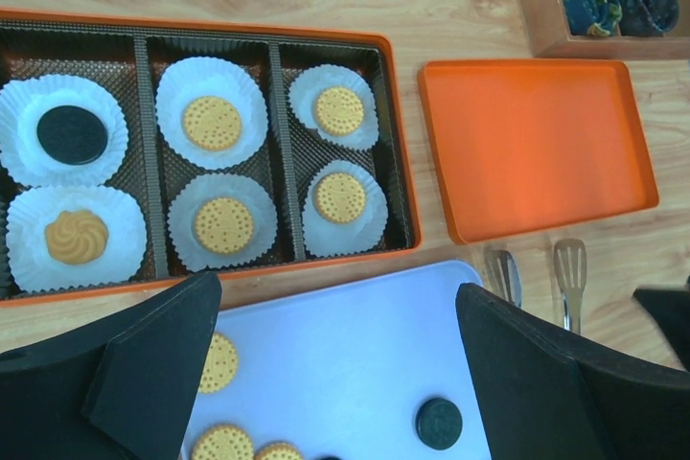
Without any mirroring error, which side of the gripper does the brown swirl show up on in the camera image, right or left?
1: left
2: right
1
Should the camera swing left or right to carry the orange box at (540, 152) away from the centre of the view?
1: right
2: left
2
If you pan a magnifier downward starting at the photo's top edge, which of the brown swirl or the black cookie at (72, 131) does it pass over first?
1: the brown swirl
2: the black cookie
2
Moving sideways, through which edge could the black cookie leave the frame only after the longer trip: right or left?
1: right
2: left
1
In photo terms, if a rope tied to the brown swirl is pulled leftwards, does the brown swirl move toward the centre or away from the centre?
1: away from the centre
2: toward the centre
1
